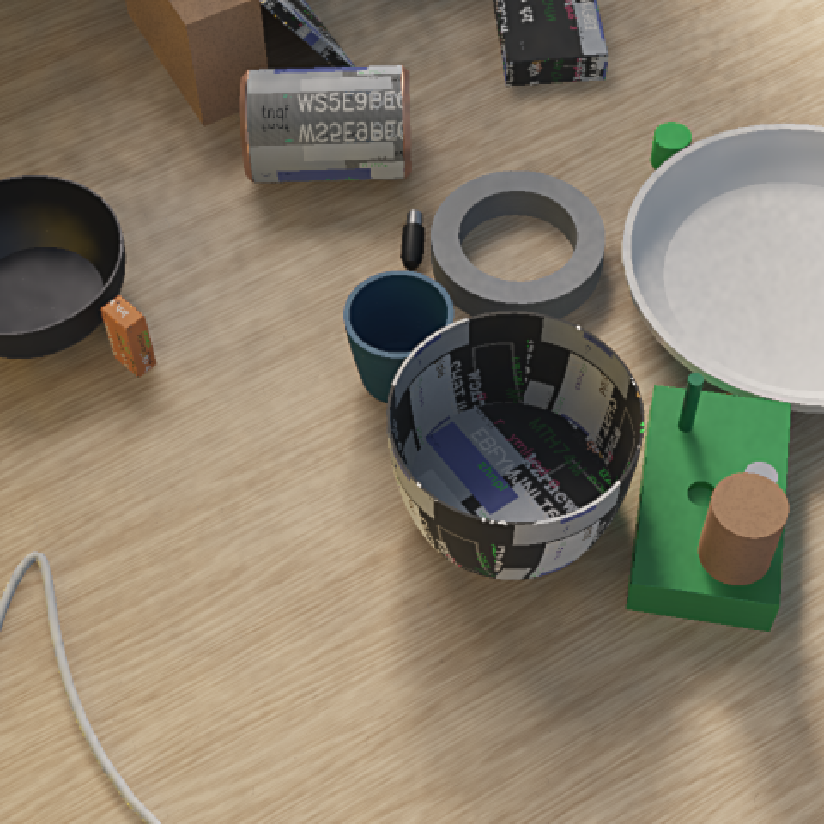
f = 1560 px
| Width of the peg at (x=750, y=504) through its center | 40 mm |
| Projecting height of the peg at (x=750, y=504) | 52 mm |
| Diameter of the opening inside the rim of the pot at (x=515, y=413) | 137 mm |
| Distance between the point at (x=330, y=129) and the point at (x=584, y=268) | 186 mm |
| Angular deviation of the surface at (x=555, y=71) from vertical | 0° |
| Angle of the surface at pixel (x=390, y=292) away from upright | 6° |
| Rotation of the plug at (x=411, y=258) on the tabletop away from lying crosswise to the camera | 87° |
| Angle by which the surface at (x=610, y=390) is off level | 85° |
